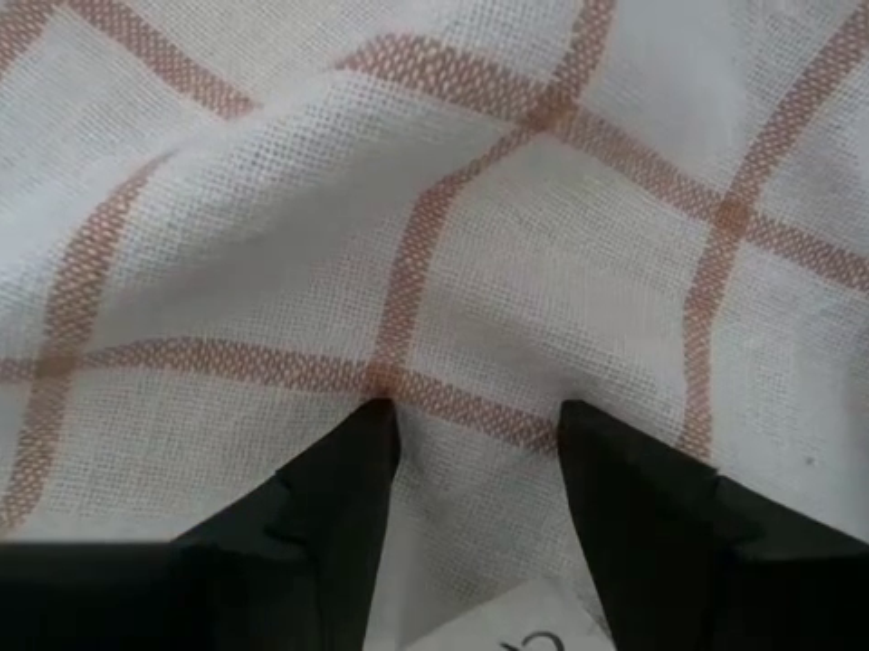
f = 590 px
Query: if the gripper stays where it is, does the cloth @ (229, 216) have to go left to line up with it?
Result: No.
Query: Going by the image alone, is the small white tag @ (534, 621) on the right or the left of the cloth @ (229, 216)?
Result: Right.
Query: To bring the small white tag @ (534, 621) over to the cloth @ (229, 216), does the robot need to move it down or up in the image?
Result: Up.
